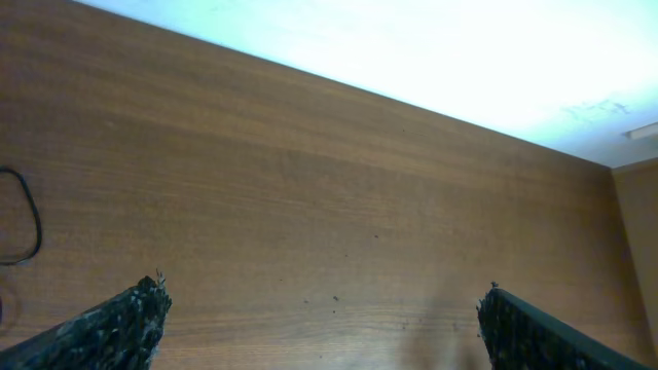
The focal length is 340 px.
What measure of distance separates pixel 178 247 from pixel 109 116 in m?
0.190

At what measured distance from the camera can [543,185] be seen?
80.4cm

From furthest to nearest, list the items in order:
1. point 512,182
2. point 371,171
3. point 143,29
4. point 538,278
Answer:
point 512,182 → point 538,278 → point 371,171 → point 143,29

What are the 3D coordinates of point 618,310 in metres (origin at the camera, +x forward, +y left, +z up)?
(0.805, -0.703, -0.306)

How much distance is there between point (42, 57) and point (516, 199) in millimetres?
864

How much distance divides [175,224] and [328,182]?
0.767ft

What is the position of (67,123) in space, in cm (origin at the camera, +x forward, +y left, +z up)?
(40.3, 32.0, 7.5)

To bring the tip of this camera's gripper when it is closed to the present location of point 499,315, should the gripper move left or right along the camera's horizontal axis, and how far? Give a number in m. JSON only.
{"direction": "right", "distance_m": 0.046}

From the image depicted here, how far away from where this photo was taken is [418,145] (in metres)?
0.652

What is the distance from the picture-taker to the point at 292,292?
0.471 m

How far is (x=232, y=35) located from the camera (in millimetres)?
503

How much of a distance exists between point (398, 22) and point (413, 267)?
389 mm

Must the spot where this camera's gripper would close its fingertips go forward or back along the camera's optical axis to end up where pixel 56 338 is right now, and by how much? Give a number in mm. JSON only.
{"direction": "back", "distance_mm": 33}

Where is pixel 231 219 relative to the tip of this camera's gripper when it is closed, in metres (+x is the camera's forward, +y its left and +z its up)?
(0.364, 0.134, -0.013)

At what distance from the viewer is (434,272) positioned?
1.932ft

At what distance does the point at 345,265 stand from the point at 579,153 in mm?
764

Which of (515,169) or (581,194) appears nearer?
(515,169)

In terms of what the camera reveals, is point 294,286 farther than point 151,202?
Yes

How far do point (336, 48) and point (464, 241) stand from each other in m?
0.423

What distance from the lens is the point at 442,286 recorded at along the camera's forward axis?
0.589 meters

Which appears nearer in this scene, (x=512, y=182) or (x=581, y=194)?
(x=512, y=182)

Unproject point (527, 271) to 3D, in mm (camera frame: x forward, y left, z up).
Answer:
(698, -417, -182)

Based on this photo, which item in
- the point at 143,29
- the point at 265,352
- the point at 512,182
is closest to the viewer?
the point at 265,352

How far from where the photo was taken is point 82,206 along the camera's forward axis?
388 millimetres

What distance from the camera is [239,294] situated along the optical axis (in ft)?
1.440

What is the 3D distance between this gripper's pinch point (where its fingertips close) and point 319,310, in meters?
0.413

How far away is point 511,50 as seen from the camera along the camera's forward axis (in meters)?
0.518
